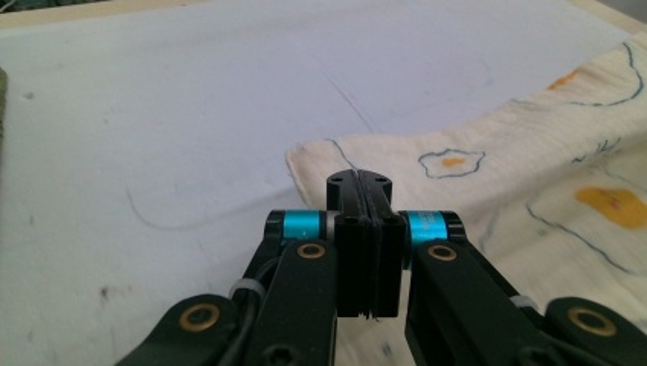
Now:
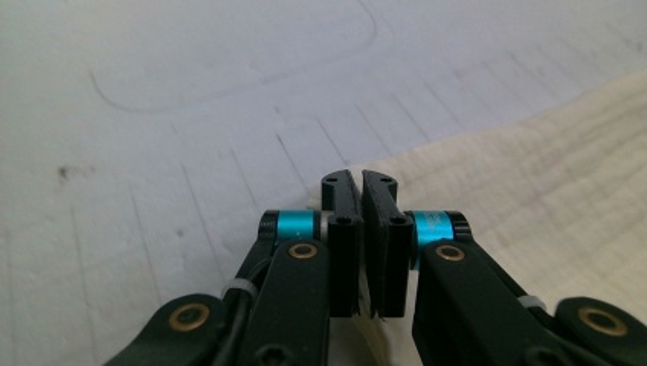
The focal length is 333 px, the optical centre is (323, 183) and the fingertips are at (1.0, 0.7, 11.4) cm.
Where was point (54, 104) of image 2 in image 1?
[96, 224]
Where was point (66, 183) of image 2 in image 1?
[107, 304]
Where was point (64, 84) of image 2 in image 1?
[106, 204]
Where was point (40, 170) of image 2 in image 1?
[84, 291]
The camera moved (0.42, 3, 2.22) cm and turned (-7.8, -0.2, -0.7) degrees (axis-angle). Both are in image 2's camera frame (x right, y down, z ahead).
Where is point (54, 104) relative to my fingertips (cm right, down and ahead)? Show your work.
Match in image 1: (96, 224)
Lens distortion: small
With the camera's turn undone = (96, 224) rotated by (7.8, 0.2, 0.7) degrees = (99, 176)
Parallax in y = 176 − 104 = 72 px
Pixels from centre = 176 − 183 = -7 px
Depth = (focal length × move down − pixels from centre × move ahead) / parallax = (333 × 3 − (-7) × 2.22) / 72 = (999 − (-15.54)) / 72 = 1014.54 / 72 = 14.1 cm
Right of the camera ≈ -11.6 cm
Down from the camera ≈ -3.4 cm
From the fingertips = (right, down, depth) − fingertips = (-11.6, -3.4, 14.1) − (1.0, 0.7, 11.4) = (-12.6, -4.1, 2.7) cm
Would the fingertips close on that exact spot? no
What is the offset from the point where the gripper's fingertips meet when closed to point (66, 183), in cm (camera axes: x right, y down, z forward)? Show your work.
Match in image 1: (107, 304)
Lens distortion: small
With the camera's turn undone = (107, 304) rotated by (7.8, 0.2, 0.7) degrees = (116, 252)
Parallax in y = 252 − 183 = 69 px
Pixels from centre = 252 − 183 = 69 px
Depth = (focal length × move down − pixels from centre × move ahead) / parallax = (333 × 3 − 69 × 2.22) / 69 = (999 − 153.18) / 69 = 845.82 / 69 = 12.3 cm
Right of the camera = (x − centre x) × depth / focal length = (66 − 323) × 12.3 / 333 = -9.5 cm
Down from the camera = (y − centre y) × depth / focal length = (183 − 183) × 12.3 / 333 = 0.0 cm
From the fingertips = (right, down, depth) − fingertips = (-9.5, 0.0, 12.3) − (1.0, 0.7, 11.4) = (-10.5, -0.7, 0.9) cm
Would the fingertips close on that exact spot? no
